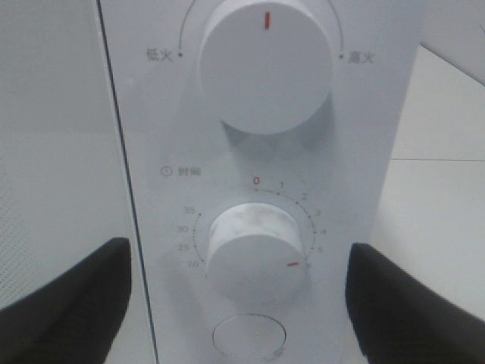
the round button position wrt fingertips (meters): right: 0.004 / down: 0.068 / forward: 0.040
